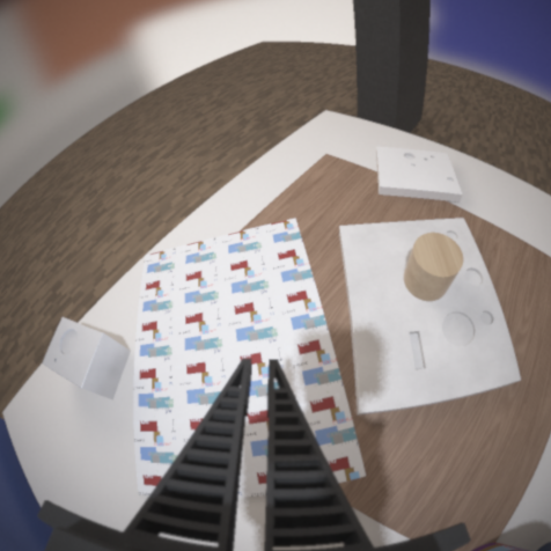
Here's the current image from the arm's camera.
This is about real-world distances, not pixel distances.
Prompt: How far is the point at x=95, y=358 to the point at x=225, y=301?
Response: About 15 centimeters.

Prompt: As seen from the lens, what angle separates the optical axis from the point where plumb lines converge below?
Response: About 34 degrees.

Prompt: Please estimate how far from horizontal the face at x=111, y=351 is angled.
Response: About 90 degrees.

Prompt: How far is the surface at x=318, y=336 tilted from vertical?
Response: About 90 degrees.

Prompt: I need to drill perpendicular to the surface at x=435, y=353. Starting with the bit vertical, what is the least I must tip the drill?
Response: About 0 degrees.

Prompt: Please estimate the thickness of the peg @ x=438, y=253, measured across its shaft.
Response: About 5 centimeters.

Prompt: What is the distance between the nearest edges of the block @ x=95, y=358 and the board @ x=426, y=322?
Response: About 24 centimeters.

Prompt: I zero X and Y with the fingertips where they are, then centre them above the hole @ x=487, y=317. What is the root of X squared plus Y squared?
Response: About 20 centimeters.

